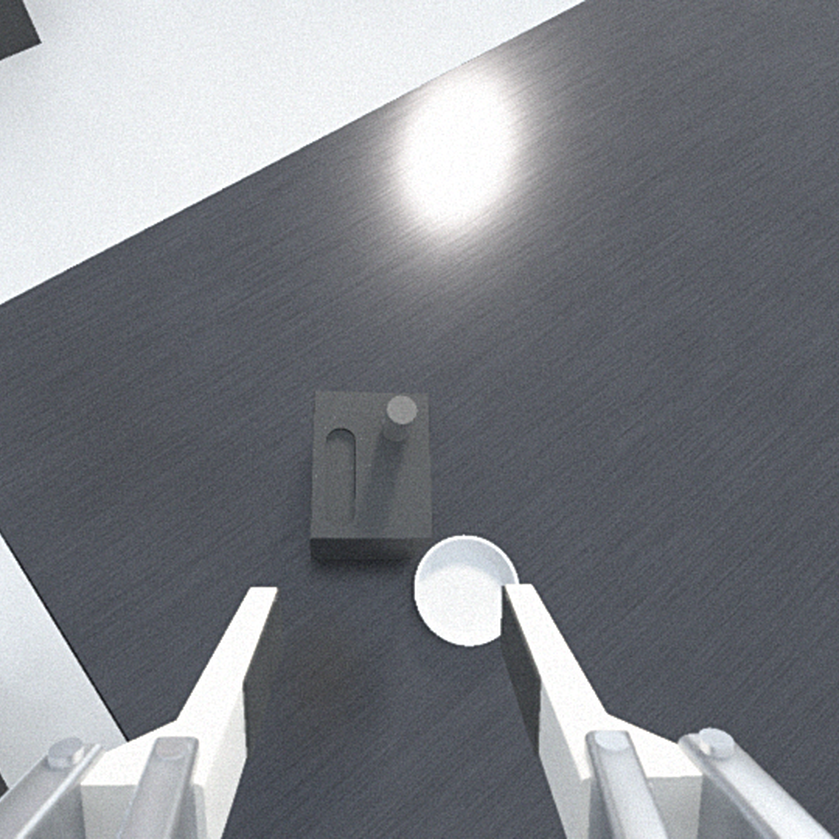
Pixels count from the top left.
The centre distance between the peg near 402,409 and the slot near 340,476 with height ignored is 3.7 centimetres.
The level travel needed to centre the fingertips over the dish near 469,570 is 7.1 centimetres.
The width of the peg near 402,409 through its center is 1.4 centimetres.
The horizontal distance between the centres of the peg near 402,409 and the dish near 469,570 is 8.7 centimetres.
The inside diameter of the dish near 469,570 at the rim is 5.7 centimetres.
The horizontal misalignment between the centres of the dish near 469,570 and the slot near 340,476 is 8.8 centimetres.
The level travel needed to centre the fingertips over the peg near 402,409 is 10.1 centimetres.
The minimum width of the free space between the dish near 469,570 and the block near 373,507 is 0.4 centimetres.
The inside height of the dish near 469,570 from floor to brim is 0.9 centimetres.
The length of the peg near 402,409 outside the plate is 2.8 centimetres.
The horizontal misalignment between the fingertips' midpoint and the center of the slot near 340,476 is 7.4 centimetres.
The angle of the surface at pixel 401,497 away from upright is 90 degrees.
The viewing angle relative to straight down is 21 degrees.
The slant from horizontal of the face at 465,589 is 0 degrees.
